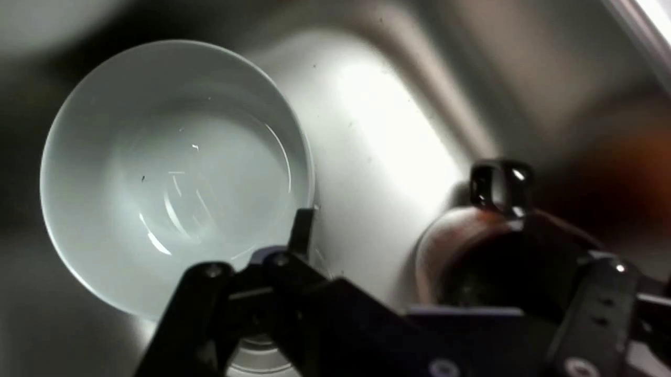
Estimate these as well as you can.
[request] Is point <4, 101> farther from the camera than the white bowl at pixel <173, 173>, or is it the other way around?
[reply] I'd go with the white bowl at pixel <173, 173>.
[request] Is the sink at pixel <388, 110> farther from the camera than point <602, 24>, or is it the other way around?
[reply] I'd go with the sink at pixel <388, 110>.
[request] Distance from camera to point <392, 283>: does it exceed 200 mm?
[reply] Yep
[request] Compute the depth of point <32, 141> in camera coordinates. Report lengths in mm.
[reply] Its depth is about 270 mm.
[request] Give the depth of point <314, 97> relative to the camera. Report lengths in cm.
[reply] Estimated at 30.8 cm.
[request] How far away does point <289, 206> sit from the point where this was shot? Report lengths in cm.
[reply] It's about 29.6 cm away.
